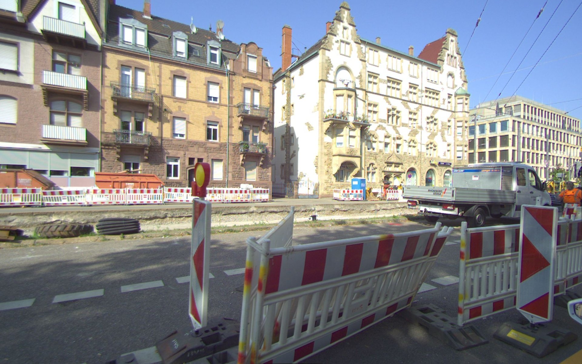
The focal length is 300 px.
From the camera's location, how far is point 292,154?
38206 millimetres

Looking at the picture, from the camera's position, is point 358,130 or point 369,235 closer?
point 369,235

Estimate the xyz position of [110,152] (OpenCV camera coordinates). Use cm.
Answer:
(-1430, -238, 2330)

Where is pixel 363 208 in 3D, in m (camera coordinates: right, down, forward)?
(4.95, 1.63, 21.11)

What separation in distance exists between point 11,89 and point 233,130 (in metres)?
15.8

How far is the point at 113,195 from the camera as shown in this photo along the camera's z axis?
19491 millimetres

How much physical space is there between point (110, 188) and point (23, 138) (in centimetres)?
798

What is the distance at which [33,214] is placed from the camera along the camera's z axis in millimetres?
12117

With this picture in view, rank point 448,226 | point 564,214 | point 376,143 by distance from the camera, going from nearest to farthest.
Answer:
point 564,214 → point 448,226 → point 376,143

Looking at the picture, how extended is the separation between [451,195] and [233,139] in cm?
2219

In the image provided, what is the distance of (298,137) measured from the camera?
37.0m

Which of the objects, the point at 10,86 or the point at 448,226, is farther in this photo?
the point at 10,86

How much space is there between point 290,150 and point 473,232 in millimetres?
35929

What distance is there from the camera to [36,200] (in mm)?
17314

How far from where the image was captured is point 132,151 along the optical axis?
24258 mm

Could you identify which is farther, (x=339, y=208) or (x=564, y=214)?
(x=339, y=208)

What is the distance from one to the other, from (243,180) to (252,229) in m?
20.8

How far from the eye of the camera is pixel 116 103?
76.5 ft

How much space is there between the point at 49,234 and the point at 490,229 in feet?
25.9

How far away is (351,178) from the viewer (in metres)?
29.7

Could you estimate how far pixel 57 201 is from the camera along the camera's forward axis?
1769 centimetres

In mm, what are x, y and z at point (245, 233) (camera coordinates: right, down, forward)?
(-1232, 1225, 7706)

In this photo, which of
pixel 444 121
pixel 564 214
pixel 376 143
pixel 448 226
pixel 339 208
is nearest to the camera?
pixel 564 214
